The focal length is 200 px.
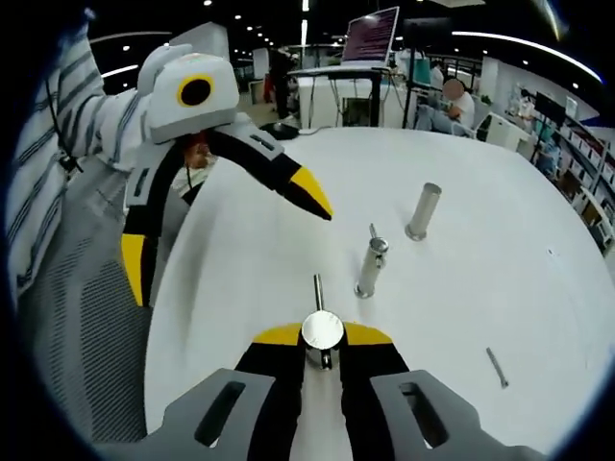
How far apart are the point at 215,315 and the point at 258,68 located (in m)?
5.478

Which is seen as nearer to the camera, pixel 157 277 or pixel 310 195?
pixel 310 195

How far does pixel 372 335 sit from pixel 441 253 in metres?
0.156

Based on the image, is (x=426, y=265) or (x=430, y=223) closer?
(x=426, y=265)

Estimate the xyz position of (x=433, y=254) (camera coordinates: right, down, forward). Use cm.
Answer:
(12.7, 2.1, 19.5)

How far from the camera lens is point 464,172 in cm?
32.9

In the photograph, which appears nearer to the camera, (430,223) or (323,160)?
(430,223)

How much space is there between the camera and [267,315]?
0.523 ft

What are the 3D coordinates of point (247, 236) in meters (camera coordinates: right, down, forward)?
(-0.079, 0.002, 0.223)

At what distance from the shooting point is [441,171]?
322 millimetres

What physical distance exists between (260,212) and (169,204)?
0.150 meters

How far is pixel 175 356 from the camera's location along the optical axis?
0.125 meters

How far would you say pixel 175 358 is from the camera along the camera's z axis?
0.123 meters

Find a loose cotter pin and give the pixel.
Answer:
[497,367]

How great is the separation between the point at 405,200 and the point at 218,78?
25.9 centimetres

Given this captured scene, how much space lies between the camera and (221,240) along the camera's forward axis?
0.722ft

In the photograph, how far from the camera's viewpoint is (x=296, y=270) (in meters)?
0.191

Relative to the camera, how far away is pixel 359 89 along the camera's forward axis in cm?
152.5
